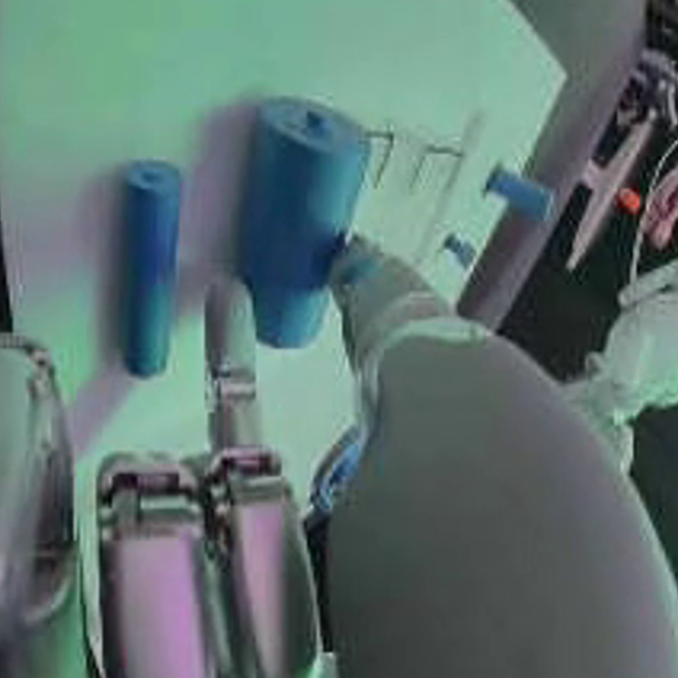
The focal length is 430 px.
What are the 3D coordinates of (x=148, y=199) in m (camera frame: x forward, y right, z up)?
(0.093, -0.044, 0.027)

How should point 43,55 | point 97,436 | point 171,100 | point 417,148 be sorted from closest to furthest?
point 43,55 → point 171,100 → point 97,436 → point 417,148

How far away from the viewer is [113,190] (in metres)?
0.099

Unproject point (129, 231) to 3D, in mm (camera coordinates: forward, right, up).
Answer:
(97, -51, 22)

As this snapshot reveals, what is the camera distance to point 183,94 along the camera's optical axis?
10.1cm

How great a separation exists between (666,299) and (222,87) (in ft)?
1.640

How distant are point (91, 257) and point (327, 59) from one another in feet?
0.289

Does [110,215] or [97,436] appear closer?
[110,215]

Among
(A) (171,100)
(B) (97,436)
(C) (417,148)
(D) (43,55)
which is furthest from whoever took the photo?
(C) (417,148)

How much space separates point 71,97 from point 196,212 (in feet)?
0.164

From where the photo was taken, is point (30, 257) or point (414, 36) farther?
point (414, 36)

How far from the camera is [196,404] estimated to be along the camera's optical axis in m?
0.172

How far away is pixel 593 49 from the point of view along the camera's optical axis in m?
0.350

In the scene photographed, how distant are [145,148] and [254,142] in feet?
0.120

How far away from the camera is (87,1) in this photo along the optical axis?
0.071 metres

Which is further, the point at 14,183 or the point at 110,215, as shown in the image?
the point at 110,215

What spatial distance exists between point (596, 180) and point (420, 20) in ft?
5.543

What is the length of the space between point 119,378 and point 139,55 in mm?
81

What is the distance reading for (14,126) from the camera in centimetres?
7.1

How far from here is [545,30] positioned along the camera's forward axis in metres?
0.247

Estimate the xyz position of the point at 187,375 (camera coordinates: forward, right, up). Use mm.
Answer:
(158, -58, -10)

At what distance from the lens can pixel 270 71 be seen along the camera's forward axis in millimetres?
119

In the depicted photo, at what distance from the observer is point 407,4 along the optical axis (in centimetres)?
14.6
